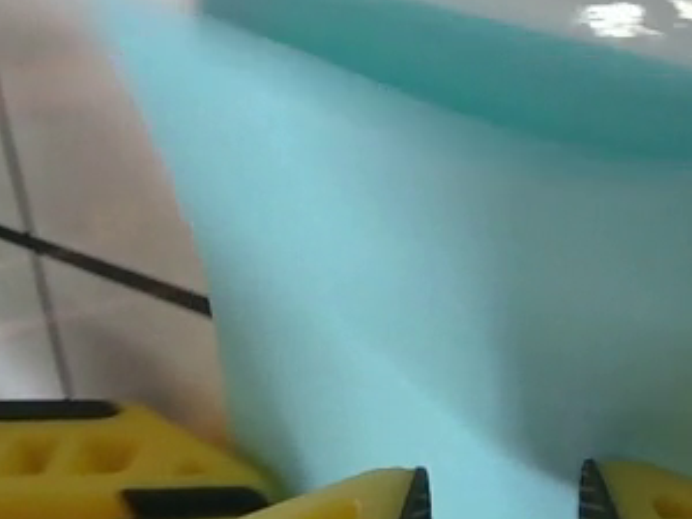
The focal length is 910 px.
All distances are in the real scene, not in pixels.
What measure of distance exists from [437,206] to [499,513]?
3.7 centimetres

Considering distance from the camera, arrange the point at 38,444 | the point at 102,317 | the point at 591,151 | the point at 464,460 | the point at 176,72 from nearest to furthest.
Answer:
the point at 591,151 → the point at 464,460 → the point at 176,72 → the point at 38,444 → the point at 102,317

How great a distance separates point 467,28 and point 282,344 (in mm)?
63

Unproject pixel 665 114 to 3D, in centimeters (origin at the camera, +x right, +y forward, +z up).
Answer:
(2.7, 7.3, 1.2)

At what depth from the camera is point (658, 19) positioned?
7.1cm

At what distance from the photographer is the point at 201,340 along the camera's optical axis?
0.519 feet

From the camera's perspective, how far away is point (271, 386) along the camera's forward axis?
5.64 inches

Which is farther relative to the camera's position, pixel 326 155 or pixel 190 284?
pixel 190 284

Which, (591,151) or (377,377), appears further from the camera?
(377,377)

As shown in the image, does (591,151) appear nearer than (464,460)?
Yes

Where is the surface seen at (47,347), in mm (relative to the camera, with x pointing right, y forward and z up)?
(-67, 223, -19)

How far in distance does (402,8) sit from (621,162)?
0.101 ft

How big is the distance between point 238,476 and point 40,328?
3.70 inches

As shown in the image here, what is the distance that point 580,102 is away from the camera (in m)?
0.08

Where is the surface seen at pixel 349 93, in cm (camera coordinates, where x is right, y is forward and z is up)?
(0.1, 10.6, 1.9)

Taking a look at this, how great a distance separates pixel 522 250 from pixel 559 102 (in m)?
0.02

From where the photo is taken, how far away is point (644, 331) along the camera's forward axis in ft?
0.27

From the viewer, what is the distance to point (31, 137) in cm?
19.2

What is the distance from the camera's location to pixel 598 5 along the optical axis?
0.247 feet

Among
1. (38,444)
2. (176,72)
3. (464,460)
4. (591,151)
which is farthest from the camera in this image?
(38,444)

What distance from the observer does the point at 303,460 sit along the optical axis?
0.14 m

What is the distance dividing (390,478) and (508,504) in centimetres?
2.5

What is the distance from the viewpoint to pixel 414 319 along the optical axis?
11.0cm
